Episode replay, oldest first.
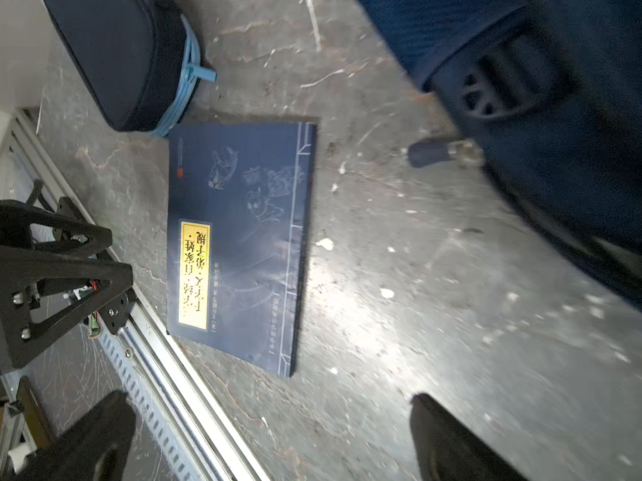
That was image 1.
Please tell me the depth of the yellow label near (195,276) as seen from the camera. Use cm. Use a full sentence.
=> The range from the camera to the yellow label near (195,276) is 24.9 cm.
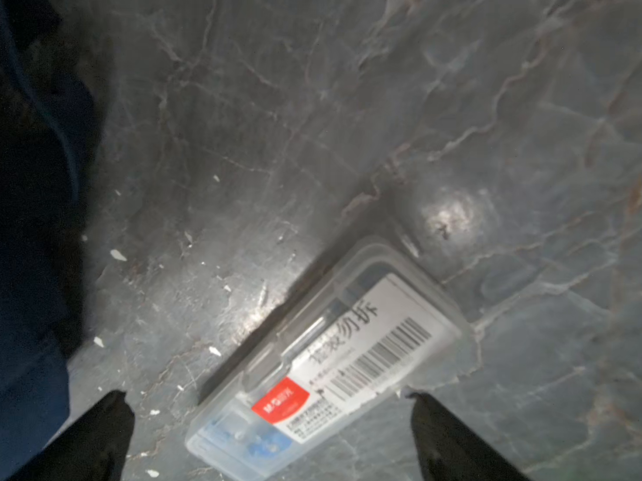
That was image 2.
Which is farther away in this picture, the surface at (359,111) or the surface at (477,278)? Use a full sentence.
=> Of the surface at (359,111) and the surface at (477,278), the one sitting further away is the surface at (477,278).
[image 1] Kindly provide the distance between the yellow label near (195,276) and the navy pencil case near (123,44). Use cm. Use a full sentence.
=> The actual distance between the yellow label near (195,276) and the navy pencil case near (123,44) is close to 19.9 cm.
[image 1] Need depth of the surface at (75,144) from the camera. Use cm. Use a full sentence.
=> As far as I can tell, the surface at (75,144) is 35.6 cm from the camera.
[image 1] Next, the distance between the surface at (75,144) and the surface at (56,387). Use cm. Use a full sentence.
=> The actual distance between the surface at (75,144) and the surface at (56,387) is close to 40.0 cm.
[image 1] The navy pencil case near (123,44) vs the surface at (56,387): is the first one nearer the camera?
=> yes
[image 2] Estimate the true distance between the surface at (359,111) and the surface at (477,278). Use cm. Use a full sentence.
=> The actual distance between the surface at (359,111) and the surface at (477,278) is close to 6.6 cm.
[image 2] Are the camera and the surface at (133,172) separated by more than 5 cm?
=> yes
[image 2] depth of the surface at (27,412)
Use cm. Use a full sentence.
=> Measured from the camera, the surface at (27,412) is 8.8 cm away.
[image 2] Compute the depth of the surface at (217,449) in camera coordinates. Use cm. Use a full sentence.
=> From the lens, the surface at (217,449) is about 13.1 cm away.
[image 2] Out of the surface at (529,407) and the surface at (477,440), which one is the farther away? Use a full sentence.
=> Between the surface at (529,407) and the surface at (477,440), the object deeper in the scene is the surface at (529,407).
